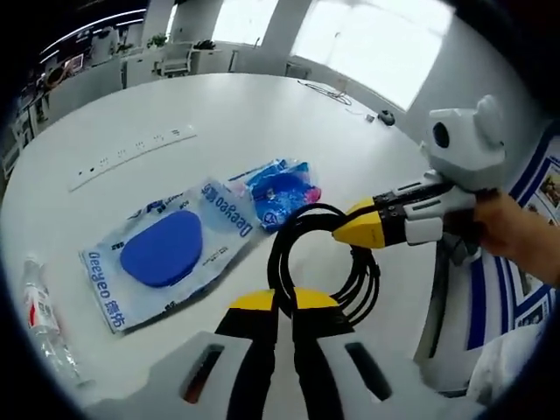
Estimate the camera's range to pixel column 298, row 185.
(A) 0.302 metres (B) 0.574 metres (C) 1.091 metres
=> (A)
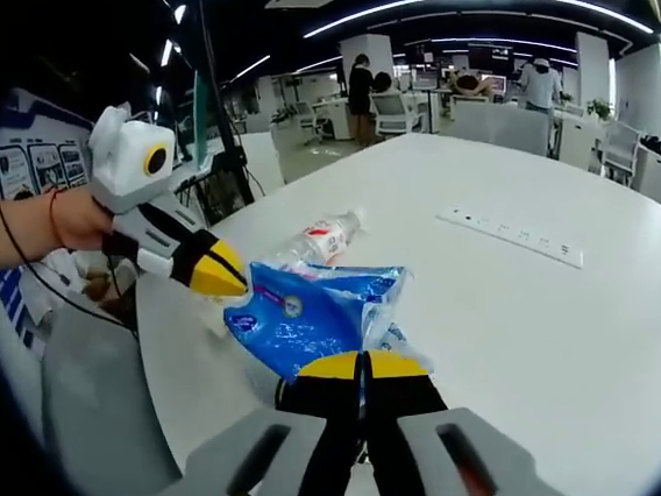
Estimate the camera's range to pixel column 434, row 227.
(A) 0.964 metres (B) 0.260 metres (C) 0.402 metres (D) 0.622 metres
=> (C)
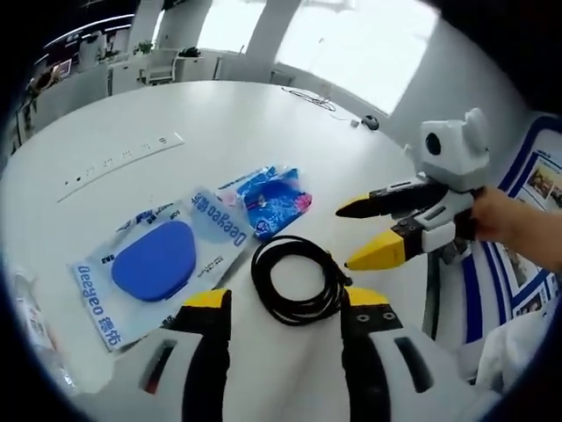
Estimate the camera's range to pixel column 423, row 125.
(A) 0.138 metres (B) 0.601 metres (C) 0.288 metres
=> (A)
